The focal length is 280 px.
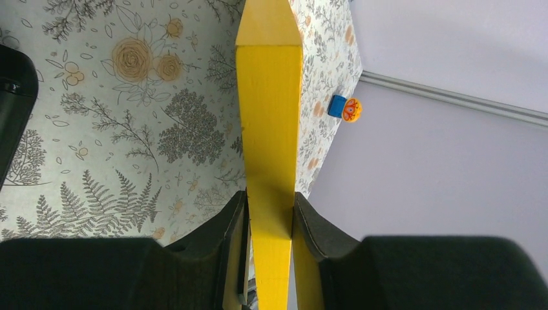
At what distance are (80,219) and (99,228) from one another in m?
0.03

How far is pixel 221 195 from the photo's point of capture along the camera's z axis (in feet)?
1.51

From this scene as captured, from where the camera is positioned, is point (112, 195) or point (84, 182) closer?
point (84, 182)

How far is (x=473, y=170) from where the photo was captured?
80.6 centimetres

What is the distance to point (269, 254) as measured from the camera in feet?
0.47

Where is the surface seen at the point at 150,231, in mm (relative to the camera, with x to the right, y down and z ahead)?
(-158, 93, 349)

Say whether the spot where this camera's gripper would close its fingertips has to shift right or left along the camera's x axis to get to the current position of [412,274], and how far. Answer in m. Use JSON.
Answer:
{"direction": "right", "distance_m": 0.018}

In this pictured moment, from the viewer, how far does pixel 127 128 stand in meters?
0.27

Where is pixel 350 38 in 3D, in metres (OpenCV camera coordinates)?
(0.194, -0.309, 0.713)

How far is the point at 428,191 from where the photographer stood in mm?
842

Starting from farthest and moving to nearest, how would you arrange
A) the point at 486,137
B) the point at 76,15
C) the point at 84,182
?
the point at 486,137 → the point at 84,182 → the point at 76,15

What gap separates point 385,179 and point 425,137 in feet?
0.59

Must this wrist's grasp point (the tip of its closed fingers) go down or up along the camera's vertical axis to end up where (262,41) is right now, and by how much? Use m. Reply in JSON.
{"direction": "up", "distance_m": 0.053}

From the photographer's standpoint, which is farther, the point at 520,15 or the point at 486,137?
the point at 486,137

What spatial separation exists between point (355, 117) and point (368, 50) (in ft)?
0.74

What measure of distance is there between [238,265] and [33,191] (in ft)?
0.73

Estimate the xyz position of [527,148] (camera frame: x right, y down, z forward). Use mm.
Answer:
(704, -26, 767)

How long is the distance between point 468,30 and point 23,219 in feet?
2.48

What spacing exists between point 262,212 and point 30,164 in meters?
0.20

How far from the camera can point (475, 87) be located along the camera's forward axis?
762 millimetres

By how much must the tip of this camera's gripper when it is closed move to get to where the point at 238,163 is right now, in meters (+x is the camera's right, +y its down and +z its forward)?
(-0.060, -0.010, 0.318)

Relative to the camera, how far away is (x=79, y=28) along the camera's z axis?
207 mm

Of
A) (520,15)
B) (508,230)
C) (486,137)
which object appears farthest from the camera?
(486,137)

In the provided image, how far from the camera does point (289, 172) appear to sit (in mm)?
110

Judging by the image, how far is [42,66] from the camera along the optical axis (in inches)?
7.74

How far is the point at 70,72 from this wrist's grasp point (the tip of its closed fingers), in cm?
18.9

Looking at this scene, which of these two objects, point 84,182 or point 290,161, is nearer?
point 290,161
